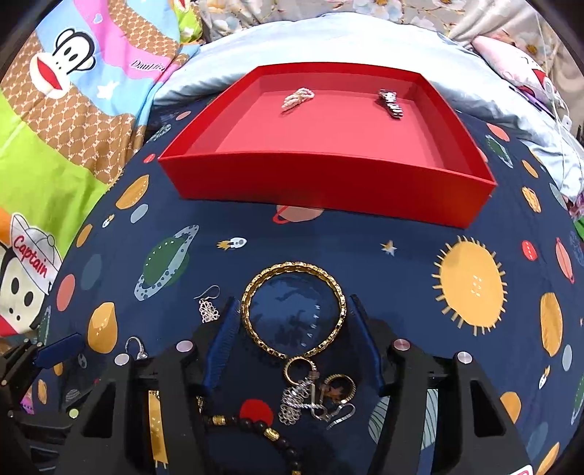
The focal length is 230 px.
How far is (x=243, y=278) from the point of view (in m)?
0.141

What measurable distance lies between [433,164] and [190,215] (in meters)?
0.224

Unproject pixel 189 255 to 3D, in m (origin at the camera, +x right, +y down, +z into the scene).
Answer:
(-0.076, 0.007, 0.155)

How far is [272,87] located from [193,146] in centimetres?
18.9

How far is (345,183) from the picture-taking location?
0.431ft

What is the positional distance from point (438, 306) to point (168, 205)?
23.0 cm

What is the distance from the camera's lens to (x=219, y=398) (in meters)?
0.104

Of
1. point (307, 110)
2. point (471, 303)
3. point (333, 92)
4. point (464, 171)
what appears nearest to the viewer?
point (471, 303)

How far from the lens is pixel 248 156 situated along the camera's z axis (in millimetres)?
127

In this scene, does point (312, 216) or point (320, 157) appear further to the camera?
point (312, 216)

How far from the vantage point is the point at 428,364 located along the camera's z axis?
0.061 meters

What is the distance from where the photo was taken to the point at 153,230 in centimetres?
17.4

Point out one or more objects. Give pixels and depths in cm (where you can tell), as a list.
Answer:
- red box [329, 183]: 13.4 cm
- silver watch [391, 99]: 22.0 cm
- pale bracelet [298, 97]
- gold bangle [295, 264]
- silver earring [208, 309]: 13.3 cm

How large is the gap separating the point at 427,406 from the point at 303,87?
14.87 inches

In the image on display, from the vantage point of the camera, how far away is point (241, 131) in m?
0.232

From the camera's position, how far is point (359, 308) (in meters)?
0.101

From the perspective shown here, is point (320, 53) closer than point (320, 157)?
No

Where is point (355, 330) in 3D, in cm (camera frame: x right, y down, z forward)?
(2.8, 3.8, 9.5)
